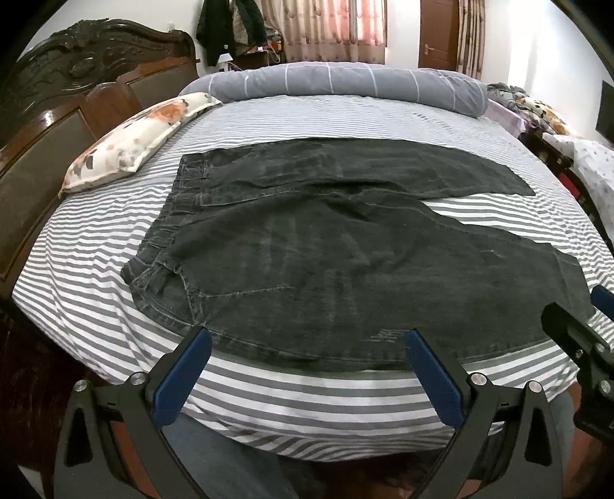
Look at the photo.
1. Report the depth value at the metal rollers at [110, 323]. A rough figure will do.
No metal rollers in view, so I can't say.
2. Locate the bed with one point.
[307, 399]
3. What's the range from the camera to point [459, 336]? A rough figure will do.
19 centimetres.
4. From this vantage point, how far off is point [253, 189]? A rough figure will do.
32 centimetres.
